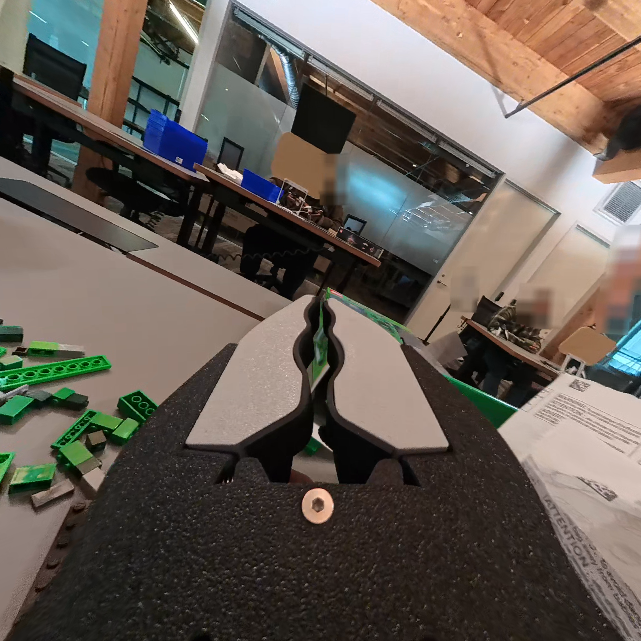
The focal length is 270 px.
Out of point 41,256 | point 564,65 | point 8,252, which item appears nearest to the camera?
point 8,252

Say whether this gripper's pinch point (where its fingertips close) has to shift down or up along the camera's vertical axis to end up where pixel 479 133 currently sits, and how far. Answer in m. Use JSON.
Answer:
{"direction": "up", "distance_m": 2.257}

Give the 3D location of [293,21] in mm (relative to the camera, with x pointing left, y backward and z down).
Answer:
(291, -2946, -3275)

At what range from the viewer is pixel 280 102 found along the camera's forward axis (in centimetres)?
331.9

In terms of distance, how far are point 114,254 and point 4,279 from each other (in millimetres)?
164

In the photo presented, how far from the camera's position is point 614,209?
3.509 m

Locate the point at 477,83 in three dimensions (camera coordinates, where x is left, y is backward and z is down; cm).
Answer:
(-179.7, -308.3, -271.9)

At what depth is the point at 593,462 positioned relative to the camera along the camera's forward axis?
16.8cm

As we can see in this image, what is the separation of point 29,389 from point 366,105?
416.8 cm

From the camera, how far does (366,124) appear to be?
335.4 centimetres

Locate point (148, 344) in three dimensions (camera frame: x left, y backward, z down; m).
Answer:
(0.182, -0.285, 0.025)

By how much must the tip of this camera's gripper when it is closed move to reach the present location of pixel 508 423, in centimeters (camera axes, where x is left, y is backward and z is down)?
(-15.4, -7.8, 9.5)

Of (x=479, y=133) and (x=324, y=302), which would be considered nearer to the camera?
(x=324, y=302)

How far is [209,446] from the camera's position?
6.3 centimetres

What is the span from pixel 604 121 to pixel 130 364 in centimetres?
507.0

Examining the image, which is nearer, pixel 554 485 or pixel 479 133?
pixel 554 485

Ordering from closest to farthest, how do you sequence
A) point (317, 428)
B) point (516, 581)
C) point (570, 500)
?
1. point (516, 581)
2. point (570, 500)
3. point (317, 428)

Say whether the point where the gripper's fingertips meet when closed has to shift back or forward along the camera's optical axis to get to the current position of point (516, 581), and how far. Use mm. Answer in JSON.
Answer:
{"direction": "back", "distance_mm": 102}

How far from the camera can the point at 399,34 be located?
2940mm

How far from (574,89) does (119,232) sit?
4.748 meters

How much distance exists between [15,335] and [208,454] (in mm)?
264

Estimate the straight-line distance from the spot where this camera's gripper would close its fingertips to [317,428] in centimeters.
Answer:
18.3

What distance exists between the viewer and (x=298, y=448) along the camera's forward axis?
7.4 cm

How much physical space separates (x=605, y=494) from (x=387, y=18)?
4.388m

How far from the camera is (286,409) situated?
0.071 metres

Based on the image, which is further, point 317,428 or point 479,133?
point 479,133

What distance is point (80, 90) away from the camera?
248.6 cm
